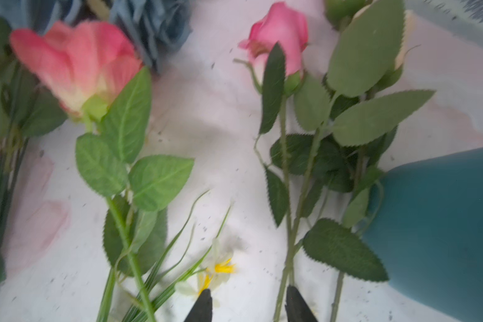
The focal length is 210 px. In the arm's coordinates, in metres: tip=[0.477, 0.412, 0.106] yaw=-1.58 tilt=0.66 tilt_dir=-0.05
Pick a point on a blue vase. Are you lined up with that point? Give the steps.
Blue vase: pixel (467, 225)
Spot straight below the gripper: (244, 267)
Offset right in the image ≈ 0.097 m
Offset up in the image ≈ 0.032 m
Image right, in the arm's axes = (cos(yaw), sin(yaw)) = (cos(-1.58), sin(-1.58)) = (-0.009, -1.000)
Image up, in the arm's axes = (-sin(yaw), cos(yaw)) = (1.000, -0.009)
Move = offset right × image right + offset up × image up = 0.097 × (-0.009, -1.000) + 0.032 × (1.000, -0.009) = (0.031, -0.097) m
Goal = tip + move = (0.477, 0.412) + (0.031, -0.097) = (0.508, 0.315) m
Length of the move = √(0.031² + (-0.097)²) = 0.102 m
Lined up (within 0.02 m)? 0.102 ≥ 0.02, so no
